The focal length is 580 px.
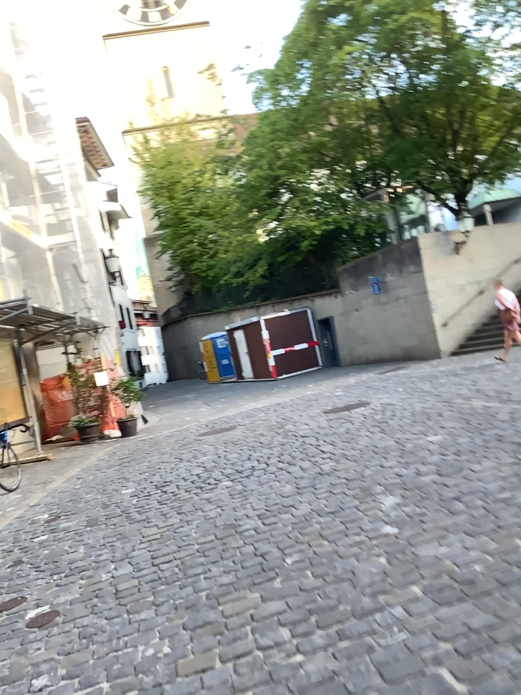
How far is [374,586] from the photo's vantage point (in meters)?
2.80

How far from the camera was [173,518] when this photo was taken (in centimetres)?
469

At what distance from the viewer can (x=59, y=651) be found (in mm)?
2867

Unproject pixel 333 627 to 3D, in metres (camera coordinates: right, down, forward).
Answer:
(0.33, 1.25, 2.51)

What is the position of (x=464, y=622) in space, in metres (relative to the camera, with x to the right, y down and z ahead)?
(0.83, 1.15, 2.34)

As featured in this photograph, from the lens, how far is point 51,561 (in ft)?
14.0

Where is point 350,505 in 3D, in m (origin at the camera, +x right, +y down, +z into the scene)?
(0.65, 1.18, 4.13)

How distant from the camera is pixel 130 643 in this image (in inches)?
110

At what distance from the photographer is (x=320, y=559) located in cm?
327

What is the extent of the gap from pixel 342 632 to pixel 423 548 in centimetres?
86

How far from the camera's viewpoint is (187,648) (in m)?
2.63

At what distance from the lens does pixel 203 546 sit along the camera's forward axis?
3.92m

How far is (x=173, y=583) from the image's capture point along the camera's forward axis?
134 inches

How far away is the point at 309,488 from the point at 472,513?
1553 millimetres
